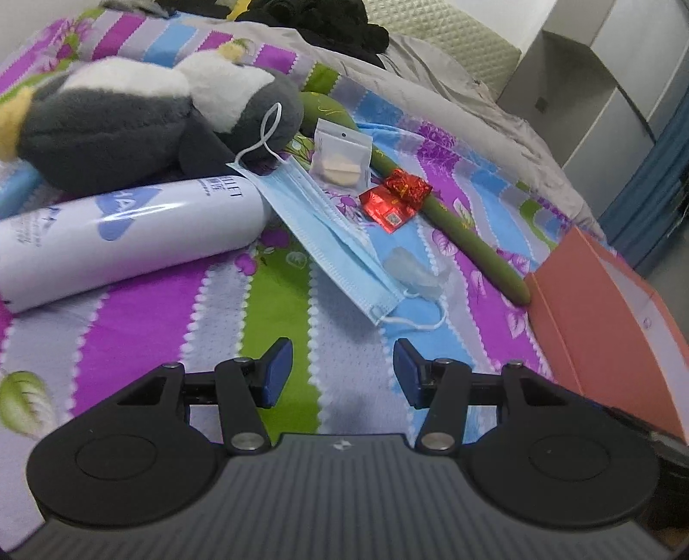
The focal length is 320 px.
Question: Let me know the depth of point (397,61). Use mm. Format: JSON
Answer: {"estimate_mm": 834}

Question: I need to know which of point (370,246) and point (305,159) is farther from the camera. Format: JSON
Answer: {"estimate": "point (305,159)"}

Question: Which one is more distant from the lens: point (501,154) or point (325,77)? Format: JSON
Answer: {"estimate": "point (501,154)"}

